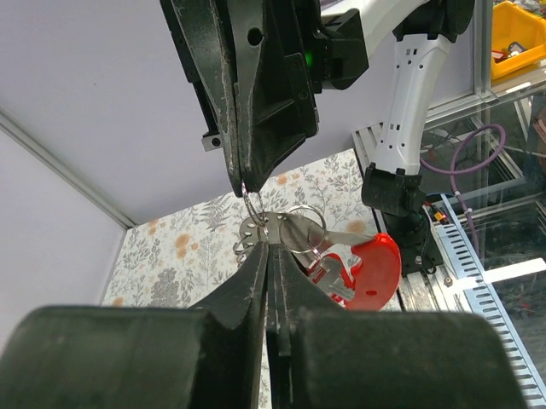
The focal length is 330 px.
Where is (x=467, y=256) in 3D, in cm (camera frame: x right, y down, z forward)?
(30.9, 7.5, 52.7)

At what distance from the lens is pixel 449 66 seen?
0.712 metres

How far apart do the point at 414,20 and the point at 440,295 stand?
0.398 metres

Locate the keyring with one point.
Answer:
(254, 213)

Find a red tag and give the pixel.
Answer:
(368, 271)

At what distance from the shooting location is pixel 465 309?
0.480m

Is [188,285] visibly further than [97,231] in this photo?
No

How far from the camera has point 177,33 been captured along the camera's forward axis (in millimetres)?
187

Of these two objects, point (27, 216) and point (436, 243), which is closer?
point (436, 243)

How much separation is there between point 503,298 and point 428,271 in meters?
0.105

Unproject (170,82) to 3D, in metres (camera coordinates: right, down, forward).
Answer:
(-0.231, -0.280, 0.727)

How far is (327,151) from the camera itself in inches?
34.65

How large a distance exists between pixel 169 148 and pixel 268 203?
29.7 cm

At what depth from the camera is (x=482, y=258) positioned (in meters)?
0.514

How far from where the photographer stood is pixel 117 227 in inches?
40.03

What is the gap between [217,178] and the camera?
3.065ft

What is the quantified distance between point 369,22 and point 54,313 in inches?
14.72

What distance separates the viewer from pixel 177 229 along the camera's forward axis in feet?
2.951

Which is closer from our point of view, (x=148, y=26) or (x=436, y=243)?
(x=436, y=243)
